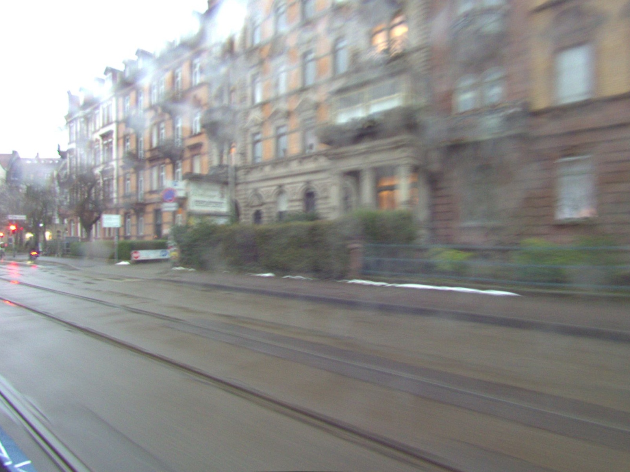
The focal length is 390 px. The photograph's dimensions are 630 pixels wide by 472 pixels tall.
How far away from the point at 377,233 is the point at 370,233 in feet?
1.98

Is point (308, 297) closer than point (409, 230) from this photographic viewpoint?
Yes

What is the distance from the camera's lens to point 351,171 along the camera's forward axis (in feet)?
58.0

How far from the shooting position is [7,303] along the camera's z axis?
9.86m

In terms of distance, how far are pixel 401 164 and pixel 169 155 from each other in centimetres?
2135

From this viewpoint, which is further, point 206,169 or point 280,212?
point 206,169

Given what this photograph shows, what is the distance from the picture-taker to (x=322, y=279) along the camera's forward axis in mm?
13423

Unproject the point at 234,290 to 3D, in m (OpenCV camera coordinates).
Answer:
(-2.56, 1.67, 12.42)

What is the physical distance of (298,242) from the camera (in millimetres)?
14066

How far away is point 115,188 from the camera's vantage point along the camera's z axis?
37396 mm

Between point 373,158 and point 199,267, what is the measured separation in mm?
9190

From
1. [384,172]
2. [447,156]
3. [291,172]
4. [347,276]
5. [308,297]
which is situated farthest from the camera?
[291,172]

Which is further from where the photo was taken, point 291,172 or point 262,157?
point 262,157

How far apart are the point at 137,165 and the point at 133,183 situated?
249 cm

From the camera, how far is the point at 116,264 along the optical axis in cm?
2459

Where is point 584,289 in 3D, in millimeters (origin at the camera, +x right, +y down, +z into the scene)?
(6291, 1210, 9384)

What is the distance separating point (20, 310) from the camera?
8733 millimetres

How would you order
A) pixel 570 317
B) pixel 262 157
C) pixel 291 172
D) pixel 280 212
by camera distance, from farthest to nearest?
pixel 262 157 → pixel 291 172 → pixel 280 212 → pixel 570 317

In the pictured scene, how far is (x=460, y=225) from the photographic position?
1653cm

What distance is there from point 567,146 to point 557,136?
0.52m

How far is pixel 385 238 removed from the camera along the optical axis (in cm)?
1301

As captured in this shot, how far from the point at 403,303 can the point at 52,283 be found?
13341 mm

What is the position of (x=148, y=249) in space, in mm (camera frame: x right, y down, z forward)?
(-10415, 814, 24222)
